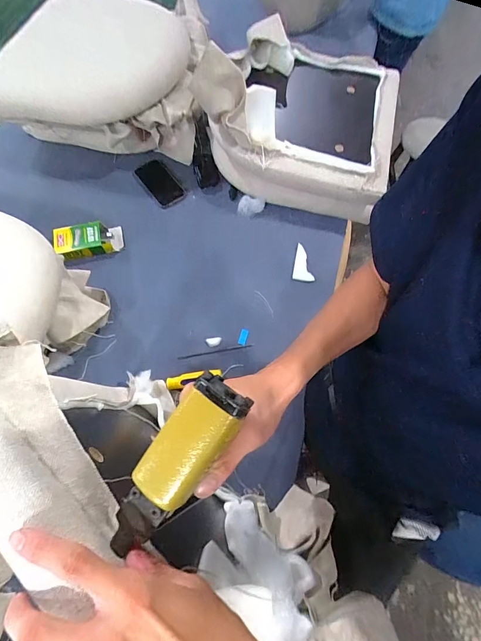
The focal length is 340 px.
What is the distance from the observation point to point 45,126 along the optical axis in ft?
3.184

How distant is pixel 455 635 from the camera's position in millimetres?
1136

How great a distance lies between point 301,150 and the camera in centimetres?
75.5

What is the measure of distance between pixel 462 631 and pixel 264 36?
1854 millimetres

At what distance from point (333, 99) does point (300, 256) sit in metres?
0.406

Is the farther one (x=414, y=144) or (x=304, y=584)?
(x=414, y=144)

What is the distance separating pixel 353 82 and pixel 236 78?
0.358 meters

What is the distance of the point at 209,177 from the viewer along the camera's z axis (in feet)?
3.013

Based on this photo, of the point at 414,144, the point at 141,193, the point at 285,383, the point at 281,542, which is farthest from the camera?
the point at 414,144

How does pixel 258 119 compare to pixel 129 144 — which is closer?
pixel 258 119

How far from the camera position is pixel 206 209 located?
2.899 feet

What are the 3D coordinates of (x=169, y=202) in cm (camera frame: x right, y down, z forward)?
(-19.4, -32.2, 94.0)

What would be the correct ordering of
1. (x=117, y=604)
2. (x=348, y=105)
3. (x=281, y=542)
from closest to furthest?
1. (x=117, y=604)
2. (x=281, y=542)
3. (x=348, y=105)

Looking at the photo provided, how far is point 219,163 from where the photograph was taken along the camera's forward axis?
0.912m

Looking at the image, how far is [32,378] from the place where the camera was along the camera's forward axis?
11.84 inches

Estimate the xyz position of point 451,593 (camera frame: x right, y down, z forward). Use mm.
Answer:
(733, 948, 1177)

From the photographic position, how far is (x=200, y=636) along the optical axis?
20.0 centimetres

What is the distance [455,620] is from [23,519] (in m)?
1.549

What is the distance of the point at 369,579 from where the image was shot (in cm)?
50.2

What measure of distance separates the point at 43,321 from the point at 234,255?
0.443 m

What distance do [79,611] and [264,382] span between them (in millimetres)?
206

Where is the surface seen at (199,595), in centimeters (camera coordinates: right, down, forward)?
(-2.6, 17.9, 22.3)

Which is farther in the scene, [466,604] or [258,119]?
[466,604]
